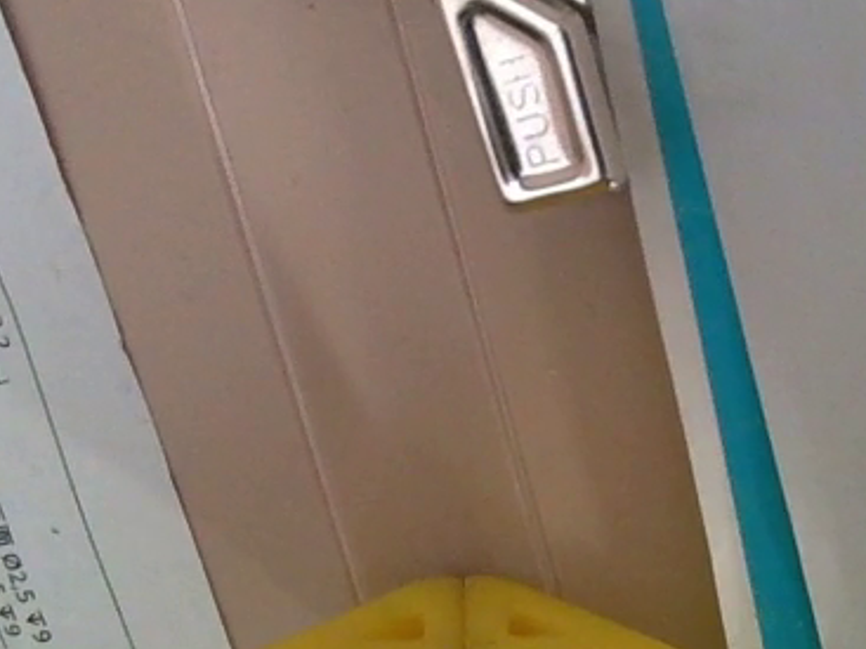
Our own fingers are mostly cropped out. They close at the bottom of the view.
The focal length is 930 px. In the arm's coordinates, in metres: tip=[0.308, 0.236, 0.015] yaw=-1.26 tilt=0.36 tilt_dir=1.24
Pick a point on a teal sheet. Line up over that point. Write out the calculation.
Teal sheet: at (699, 263)
Spot straight below the gripper: (475, 624)
Gap right in the picture ~ 0.020 m
Gap up in the picture ~ 0.040 m
Picture right, in the arm's axes = (cos(yaw), sin(yaw)) = (cos(-1.26), sin(-1.26)) = (0.306, -0.952)
Picture up, in the arm's axes = (-sin(yaw), cos(yaw)) = (0.952, 0.306)
Move = gap right * picture right + gap up * picture up = 0.020 * (0.306, -0.952) + 0.040 * (0.952, 0.306) = (0.044, -0.007) m
Goal = tip + move = (0.308, 0.236) + (0.044, -0.007) = (0.352, 0.229) m
Length of the move = sqrt(0.044**2 + (-0.007)**2) = 0.045 m
Already lined up (within 0.02 m)? 0.045 >= 0.02, so no
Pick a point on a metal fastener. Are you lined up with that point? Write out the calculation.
Metal fastener: at (532, 74)
Spot straight below the gripper: (475, 624)
Gap right in the picture ~ 0.007 m
Gap up in the picture ~ 0.055 m
Picture right, in the arm's axes = (cos(yaw), sin(yaw)) = (cos(-1.26), sin(-1.26)) = (0.306, -0.952)
Picture up, in the arm's axes = (-sin(yaw), cos(yaw)) = (0.952, 0.306)
Move = gap right * picture right + gap up * picture up = 0.007 * (0.306, -0.952) + 0.055 * (0.952, 0.306) = (0.055, 0.010) m
Goal = tip + move = (0.308, 0.236) + (0.055, 0.010) = (0.363, 0.246) m
Length of the move = sqrt(0.055**2 + 0.010**2) = 0.056 m
Lined up (within 0.02 m)? 0.056 >= 0.02, so no
